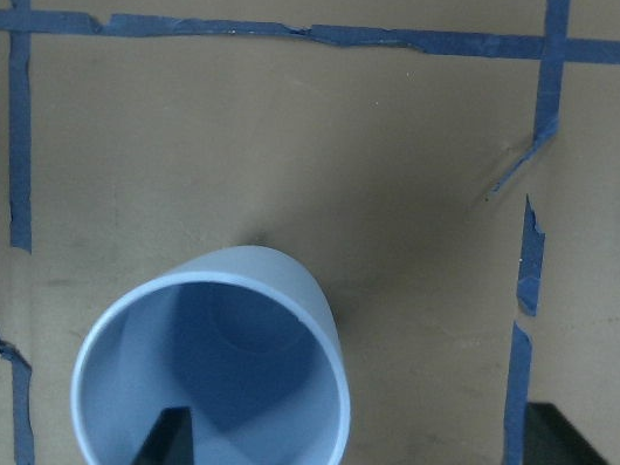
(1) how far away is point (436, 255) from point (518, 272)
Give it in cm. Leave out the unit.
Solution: 3.8
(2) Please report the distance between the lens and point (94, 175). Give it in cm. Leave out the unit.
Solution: 24.8
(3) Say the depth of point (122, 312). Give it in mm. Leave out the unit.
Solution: 152
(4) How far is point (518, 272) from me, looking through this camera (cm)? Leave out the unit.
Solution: 24.4
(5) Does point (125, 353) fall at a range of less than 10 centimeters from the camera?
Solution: no
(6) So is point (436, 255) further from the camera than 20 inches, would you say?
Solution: no
